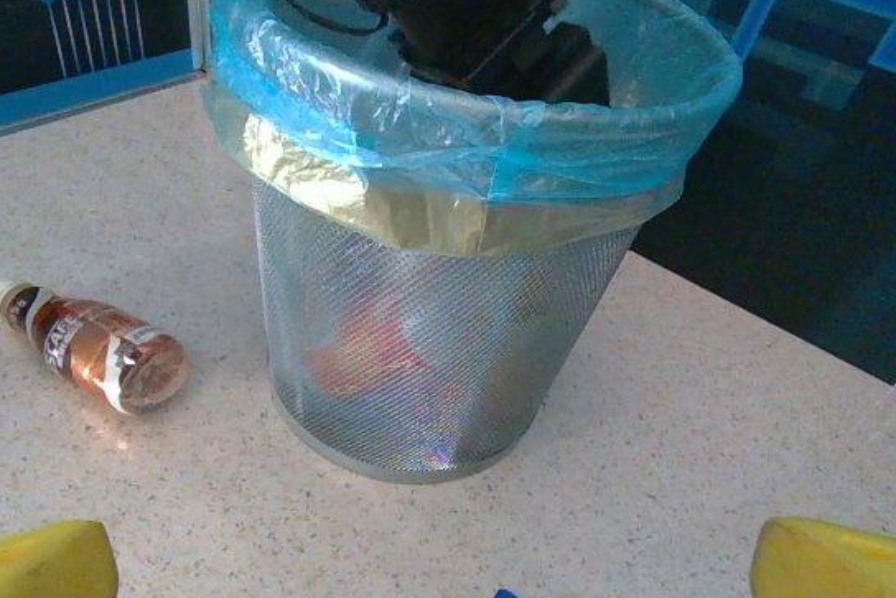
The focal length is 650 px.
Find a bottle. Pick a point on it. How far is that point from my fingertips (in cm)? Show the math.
Where the fingertips would meet: at (432, 552), depth: about 9.3 cm
Bottle: at (121, 359), depth: about 40.2 cm
Forward = object depth - fingertip depth = 40.2 - 9.3 = 30.9 cm
Right of the fingertips: about -19.0 cm
Down from the fingertips: about -0.5 cm
Total distance = sqrt(forward^2 + right^2 + down^2) = sqrt(30.9^2 + (-19.0)^2 + (-0.5)^2) = 36.3 cm
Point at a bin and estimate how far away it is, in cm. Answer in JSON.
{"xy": [447, 231], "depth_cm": 25.7}
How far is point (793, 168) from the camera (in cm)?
56.8
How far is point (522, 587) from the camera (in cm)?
39.7
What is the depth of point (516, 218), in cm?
26.1
